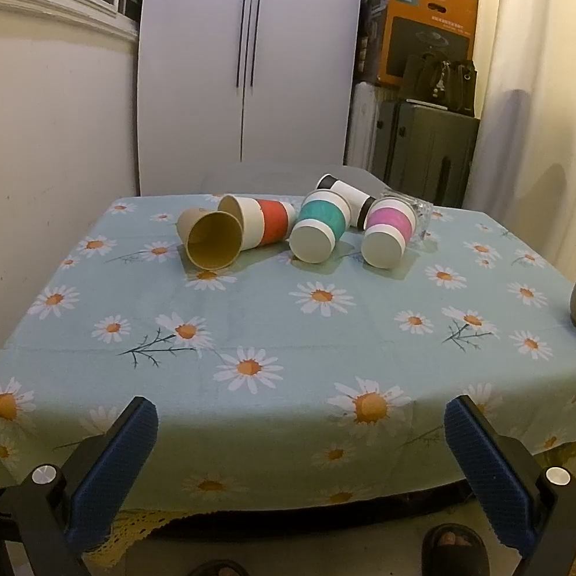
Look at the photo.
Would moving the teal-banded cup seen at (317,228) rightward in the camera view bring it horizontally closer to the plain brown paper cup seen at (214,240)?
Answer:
no
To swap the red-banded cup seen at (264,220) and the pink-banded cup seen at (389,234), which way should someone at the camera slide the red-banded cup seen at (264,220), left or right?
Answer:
right
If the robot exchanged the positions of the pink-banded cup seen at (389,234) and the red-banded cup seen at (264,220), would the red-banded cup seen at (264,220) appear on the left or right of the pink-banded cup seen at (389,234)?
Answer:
right
